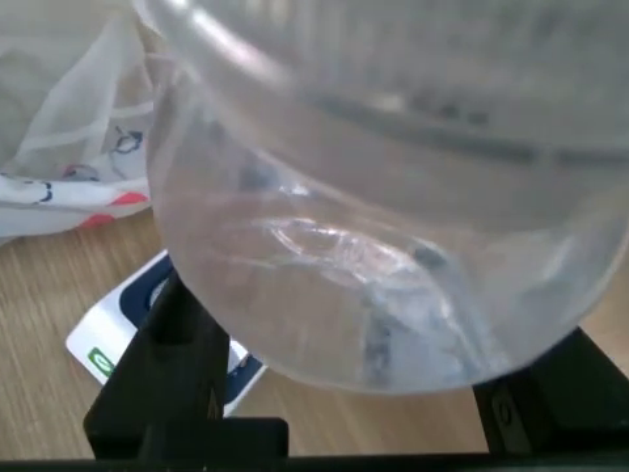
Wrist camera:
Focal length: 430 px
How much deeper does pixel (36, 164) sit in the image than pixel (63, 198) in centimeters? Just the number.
5.5
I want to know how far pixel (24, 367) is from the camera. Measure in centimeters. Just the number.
22.5
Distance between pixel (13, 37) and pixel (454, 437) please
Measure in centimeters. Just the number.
50.1
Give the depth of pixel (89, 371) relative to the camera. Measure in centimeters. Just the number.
23.6
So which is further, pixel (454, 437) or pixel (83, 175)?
pixel (454, 437)
